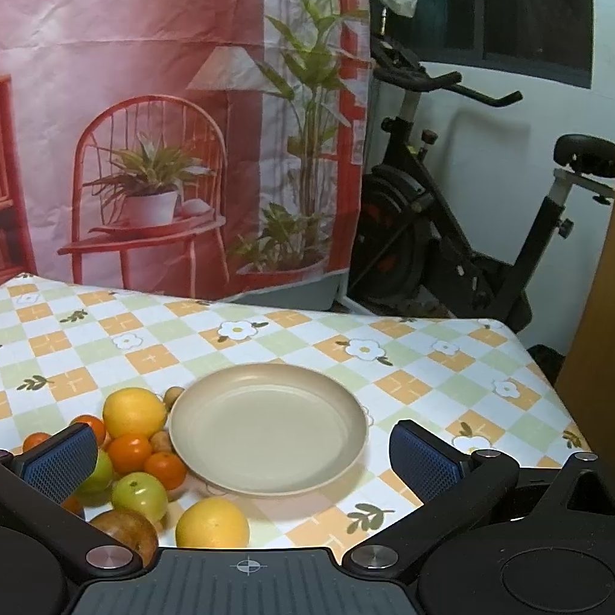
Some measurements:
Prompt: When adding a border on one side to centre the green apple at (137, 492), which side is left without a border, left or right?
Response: right

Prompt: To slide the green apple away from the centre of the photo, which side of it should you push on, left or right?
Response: right

